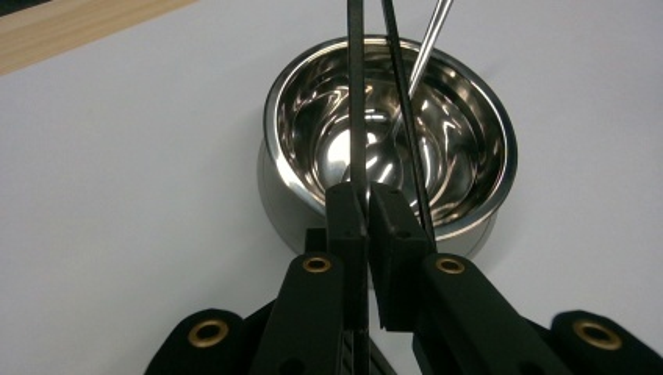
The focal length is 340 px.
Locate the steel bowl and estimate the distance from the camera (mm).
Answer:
[476, 188], 186 mm

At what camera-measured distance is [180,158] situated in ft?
0.712

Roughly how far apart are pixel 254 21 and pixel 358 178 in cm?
23.8

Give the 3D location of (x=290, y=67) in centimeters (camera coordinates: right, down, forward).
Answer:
(-2.4, -6.8, 19.2)

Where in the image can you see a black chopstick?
[357,94]

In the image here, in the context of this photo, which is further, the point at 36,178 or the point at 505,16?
the point at 505,16

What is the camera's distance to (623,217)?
9.05 inches

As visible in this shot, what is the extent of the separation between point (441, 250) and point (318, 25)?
210mm

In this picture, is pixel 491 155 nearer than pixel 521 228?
Yes

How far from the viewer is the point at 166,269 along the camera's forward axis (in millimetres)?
185

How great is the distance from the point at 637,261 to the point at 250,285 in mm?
242

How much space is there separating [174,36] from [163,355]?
278mm

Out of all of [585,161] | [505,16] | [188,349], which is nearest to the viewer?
[188,349]

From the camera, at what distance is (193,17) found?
27.8 cm

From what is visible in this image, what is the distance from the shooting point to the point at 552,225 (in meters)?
0.221

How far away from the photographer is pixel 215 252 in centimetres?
19.1

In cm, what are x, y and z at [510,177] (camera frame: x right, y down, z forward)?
(9.1, -0.5, 17.3)

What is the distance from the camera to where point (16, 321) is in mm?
168

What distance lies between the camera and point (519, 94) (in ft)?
0.901
